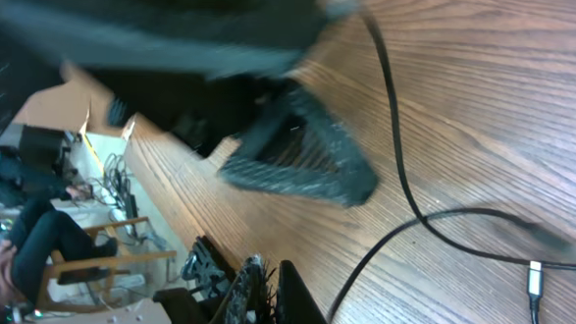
Which is closer to where the photo was taken from, pixel 16,251 or pixel 126,211?
Pixel 16,251
how far away is pixel 27,254 from the camera in this shot
About 1.64 meters
Hey, which is nearer the camera, pixel 557,28 or pixel 145,240?
Pixel 557,28
